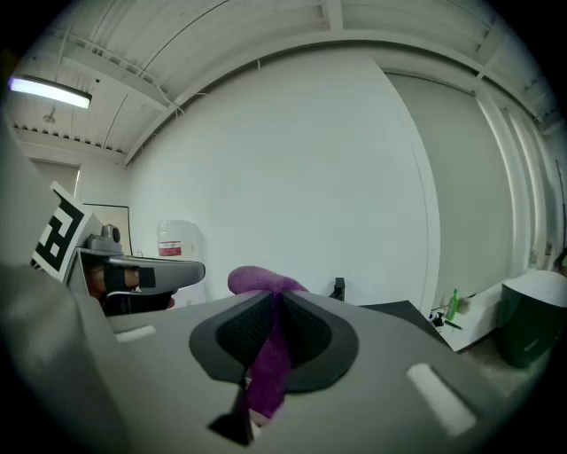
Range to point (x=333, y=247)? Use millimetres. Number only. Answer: 682
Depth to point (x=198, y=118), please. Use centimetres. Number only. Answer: 100
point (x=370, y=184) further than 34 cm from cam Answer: yes
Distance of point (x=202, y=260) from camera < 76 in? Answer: yes
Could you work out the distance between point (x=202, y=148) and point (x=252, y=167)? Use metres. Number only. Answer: 0.59
